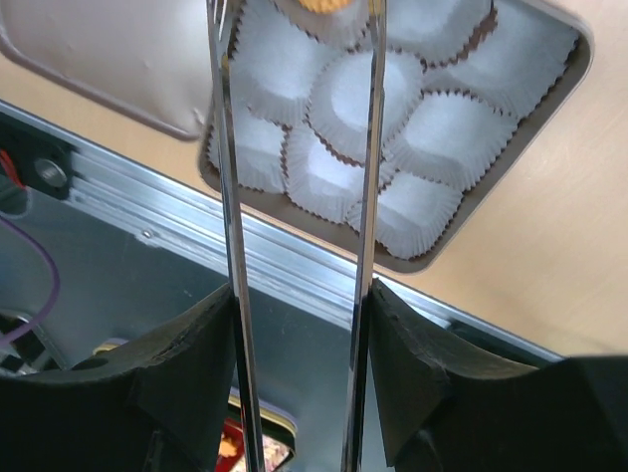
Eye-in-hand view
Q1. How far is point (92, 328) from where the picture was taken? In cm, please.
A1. Approximately 55.9 centimeters

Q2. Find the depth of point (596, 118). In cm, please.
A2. Approximately 24.9 centimeters

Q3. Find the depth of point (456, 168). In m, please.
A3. Approximately 0.278 meters

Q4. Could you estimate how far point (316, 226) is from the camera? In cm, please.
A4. Approximately 30.2 centimeters

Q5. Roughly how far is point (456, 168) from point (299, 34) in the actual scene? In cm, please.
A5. Approximately 13.9 centimeters

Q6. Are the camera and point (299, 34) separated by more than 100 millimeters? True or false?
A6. True

